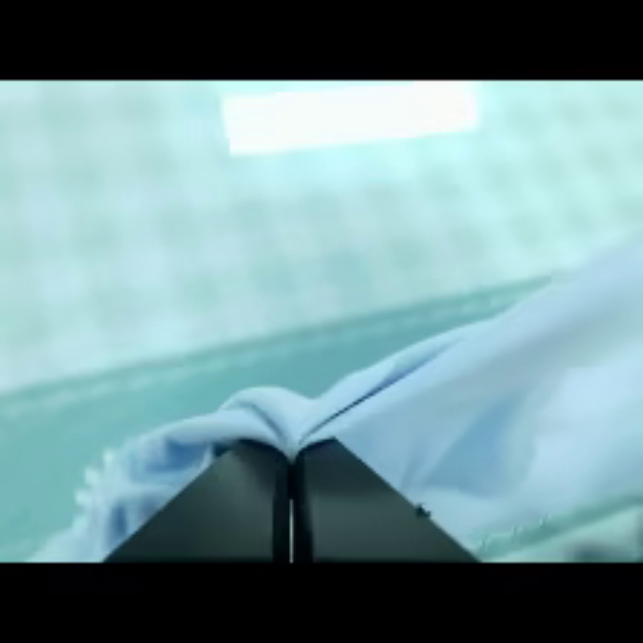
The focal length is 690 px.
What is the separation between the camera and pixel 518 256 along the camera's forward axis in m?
0.744

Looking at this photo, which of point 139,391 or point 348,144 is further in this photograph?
point 348,144

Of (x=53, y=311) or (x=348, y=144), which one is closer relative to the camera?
(x=53, y=311)

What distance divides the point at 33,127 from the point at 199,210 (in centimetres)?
18.1

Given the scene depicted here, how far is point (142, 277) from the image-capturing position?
2.067 ft

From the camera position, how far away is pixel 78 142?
26.59 inches

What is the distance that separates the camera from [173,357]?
0.605m

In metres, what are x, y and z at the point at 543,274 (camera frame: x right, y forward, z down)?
(0.264, 0.744, -0.063)

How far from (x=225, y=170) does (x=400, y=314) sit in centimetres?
22.9

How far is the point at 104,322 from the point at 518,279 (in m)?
0.425

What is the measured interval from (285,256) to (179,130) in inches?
6.94

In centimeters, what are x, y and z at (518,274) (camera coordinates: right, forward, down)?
(23.3, 73.5, -6.3)

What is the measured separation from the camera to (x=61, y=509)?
1.747ft

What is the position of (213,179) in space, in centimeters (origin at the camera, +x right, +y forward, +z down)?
(-8.6, 69.3, -15.4)

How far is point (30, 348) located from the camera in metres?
0.578

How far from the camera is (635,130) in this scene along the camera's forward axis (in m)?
0.861

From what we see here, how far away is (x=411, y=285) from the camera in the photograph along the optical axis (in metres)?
0.697

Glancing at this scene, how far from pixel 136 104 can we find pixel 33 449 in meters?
0.369

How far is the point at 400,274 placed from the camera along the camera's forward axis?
0.699 m

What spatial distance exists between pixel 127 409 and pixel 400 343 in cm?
26.3

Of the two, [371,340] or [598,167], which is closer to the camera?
[371,340]
